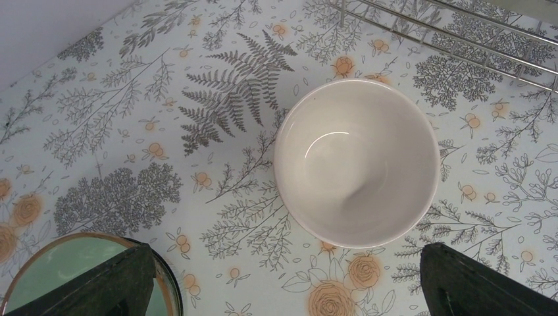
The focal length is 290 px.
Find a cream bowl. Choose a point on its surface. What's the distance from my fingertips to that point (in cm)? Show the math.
Where the fingertips would meet: at (285, 260), depth ~ 9.5 cm
Cream bowl: at (357, 155), depth ~ 24.5 cm
Forward = object depth - fingertip depth = 24.5 - 9.5 = 15.0 cm
Right of the fingertips ~ 6.5 cm
Down from the fingertips ~ -3.6 cm
Straight-line distance = sqrt(forward**2 + right**2 + down**2) = sqrt(15.0**2 + 6.5**2 + (-3.6)**2) = 16.7 cm
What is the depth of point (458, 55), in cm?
28.6
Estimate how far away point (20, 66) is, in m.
0.309
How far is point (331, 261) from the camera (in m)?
0.252
